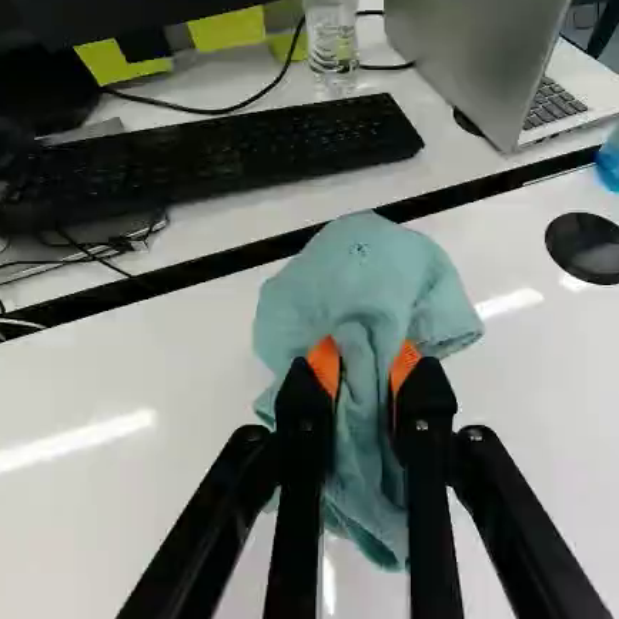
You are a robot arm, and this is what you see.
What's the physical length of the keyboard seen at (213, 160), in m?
0.434 m
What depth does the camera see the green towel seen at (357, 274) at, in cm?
14.0 cm
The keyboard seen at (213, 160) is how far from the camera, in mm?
357 mm
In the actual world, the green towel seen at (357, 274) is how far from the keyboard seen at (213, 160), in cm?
29.5 cm
